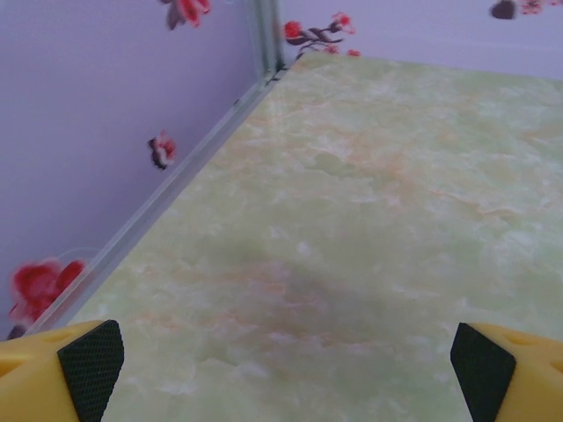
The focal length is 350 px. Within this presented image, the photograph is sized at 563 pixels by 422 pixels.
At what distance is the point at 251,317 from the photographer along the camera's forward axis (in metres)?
0.24

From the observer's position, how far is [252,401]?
0.20m

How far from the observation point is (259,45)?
47.3 centimetres

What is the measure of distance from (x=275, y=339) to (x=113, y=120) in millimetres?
241

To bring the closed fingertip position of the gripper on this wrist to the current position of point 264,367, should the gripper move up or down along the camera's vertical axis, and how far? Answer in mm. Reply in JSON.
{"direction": "down", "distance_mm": 68}

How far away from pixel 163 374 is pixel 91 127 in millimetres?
213

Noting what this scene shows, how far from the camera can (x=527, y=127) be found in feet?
1.09

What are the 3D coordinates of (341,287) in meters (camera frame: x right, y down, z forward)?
(0.042, 0.054, 0.243)

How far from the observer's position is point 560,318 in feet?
0.70

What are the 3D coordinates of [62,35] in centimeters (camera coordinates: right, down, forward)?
(-16.3, -13.1, 25.5)

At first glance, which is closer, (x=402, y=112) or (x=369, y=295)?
(x=369, y=295)

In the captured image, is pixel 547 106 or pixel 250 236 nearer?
pixel 250 236

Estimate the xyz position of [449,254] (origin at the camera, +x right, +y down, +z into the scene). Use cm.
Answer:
(12.2, 3.2, 25.1)

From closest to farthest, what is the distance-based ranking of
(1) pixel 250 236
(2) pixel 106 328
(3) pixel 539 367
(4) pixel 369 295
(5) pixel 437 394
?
(3) pixel 539 367 → (2) pixel 106 328 → (5) pixel 437 394 → (4) pixel 369 295 → (1) pixel 250 236

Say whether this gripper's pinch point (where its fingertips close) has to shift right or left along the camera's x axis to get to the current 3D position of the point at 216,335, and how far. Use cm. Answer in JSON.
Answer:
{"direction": "left", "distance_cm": 4.4}

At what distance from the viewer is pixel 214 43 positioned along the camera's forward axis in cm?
40.4

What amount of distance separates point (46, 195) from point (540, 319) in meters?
0.37

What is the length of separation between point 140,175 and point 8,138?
128mm

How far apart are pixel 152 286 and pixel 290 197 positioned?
134 mm

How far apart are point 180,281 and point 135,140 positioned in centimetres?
16.4

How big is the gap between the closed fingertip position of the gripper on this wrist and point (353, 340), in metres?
0.14

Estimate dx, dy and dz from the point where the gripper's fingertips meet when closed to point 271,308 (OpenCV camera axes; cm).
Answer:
(-0.8, 3.7, 14.3)

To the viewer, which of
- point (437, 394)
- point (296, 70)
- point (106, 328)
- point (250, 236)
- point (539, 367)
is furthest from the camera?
point (296, 70)

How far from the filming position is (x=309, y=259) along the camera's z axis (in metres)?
0.26

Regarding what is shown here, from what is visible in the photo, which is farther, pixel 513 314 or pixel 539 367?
pixel 513 314

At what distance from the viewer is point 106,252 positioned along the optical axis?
0.33m

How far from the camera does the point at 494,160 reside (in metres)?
0.31
